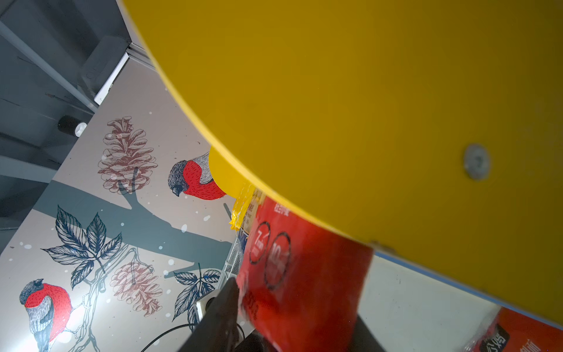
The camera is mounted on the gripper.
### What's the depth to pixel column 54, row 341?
0.525m

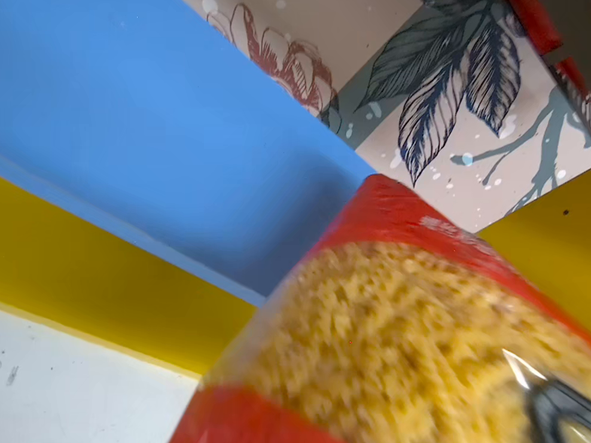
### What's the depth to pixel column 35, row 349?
0.299m

